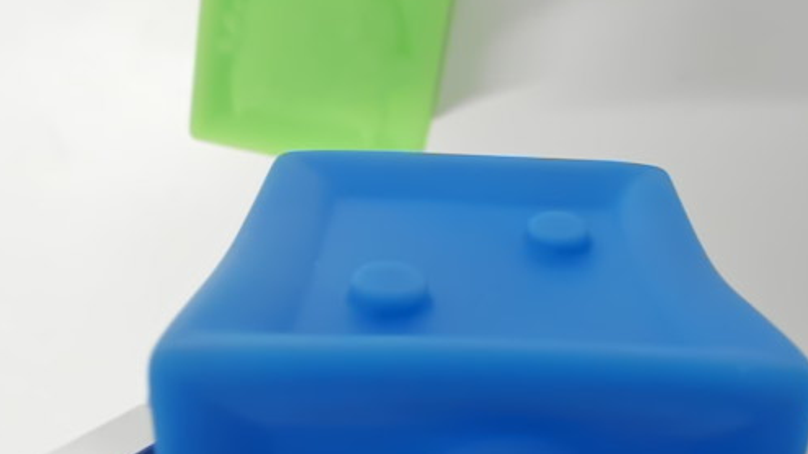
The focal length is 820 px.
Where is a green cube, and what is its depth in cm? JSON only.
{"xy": [328, 2], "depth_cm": 18.2}
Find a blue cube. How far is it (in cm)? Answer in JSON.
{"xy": [371, 397], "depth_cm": 6.9}
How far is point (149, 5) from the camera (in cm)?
23.2
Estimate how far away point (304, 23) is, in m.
0.184
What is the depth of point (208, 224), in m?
0.251
